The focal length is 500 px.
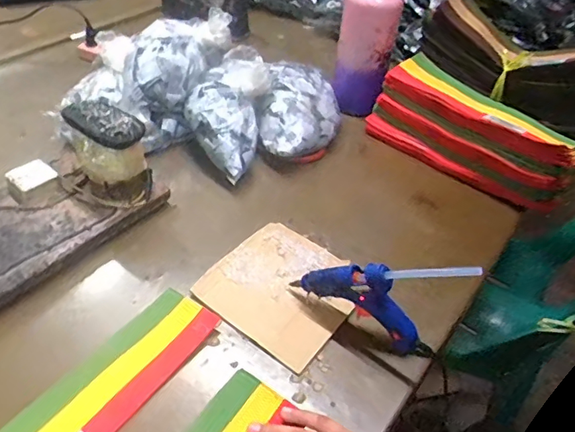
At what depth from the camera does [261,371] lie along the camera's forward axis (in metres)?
0.50

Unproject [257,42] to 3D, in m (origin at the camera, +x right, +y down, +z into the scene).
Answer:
(-0.068, -0.389, 1.115)

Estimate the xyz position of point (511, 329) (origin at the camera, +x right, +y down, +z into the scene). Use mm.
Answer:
(417, 212, 927)

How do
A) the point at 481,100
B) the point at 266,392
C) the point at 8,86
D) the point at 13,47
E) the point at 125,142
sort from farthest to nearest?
the point at 13,47 > the point at 8,86 > the point at 481,100 > the point at 125,142 > the point at 266,392

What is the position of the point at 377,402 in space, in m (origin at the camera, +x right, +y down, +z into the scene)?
(0.089, 0.184, 0.491)

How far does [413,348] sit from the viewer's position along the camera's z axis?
0.53 metres

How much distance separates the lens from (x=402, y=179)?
2.628 ft

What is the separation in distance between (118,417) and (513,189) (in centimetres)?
58.9

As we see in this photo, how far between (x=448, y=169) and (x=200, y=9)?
658mm

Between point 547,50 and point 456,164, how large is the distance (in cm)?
21.8

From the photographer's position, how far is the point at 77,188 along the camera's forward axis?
0.63 meters

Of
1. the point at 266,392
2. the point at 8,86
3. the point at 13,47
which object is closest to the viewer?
the point at 266,392

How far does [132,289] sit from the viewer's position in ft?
1.86

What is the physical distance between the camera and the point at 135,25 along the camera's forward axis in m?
1.18

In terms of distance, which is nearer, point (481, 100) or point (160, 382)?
point (160, 382)

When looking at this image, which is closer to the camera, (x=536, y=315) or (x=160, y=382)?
(x=160, y=382)

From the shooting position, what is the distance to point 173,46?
0.74 metres

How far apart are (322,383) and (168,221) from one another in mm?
289

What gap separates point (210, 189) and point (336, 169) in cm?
20.5

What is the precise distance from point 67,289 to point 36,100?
43.5cm

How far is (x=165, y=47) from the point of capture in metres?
0.73

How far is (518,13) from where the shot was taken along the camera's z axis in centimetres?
77.3

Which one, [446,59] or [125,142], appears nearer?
[125,142]
